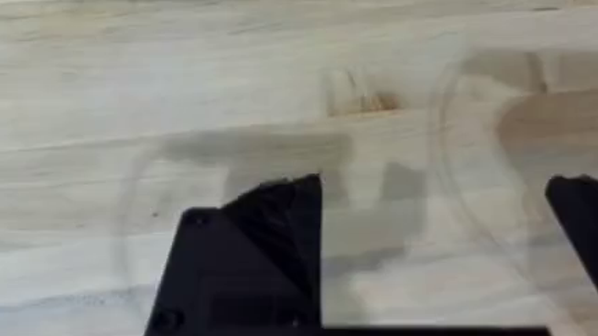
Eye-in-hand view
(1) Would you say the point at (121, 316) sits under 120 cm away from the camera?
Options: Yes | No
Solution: Yes
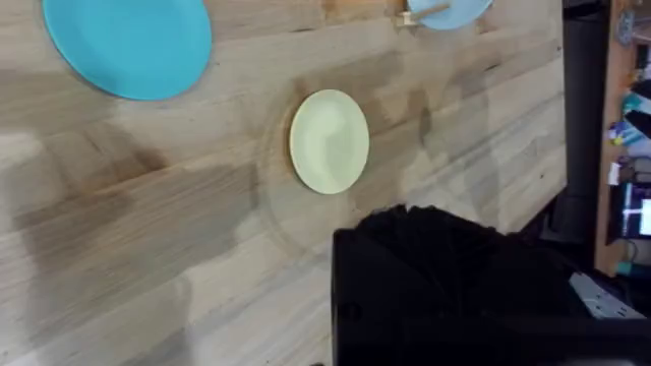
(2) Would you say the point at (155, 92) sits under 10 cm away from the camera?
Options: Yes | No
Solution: No
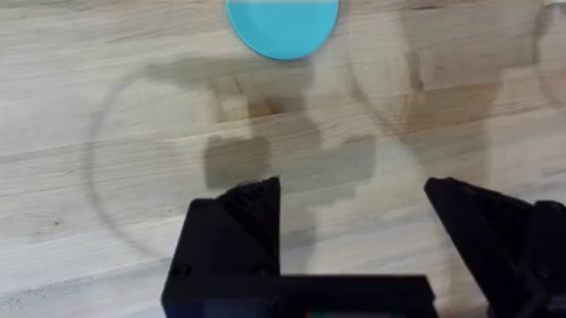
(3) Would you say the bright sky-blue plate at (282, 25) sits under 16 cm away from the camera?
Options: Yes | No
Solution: No
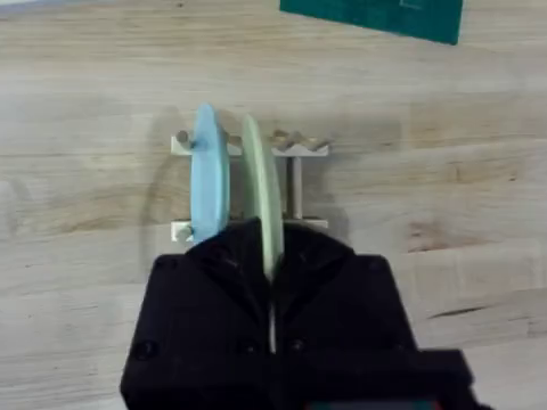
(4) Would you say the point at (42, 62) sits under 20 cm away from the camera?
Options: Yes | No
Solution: No
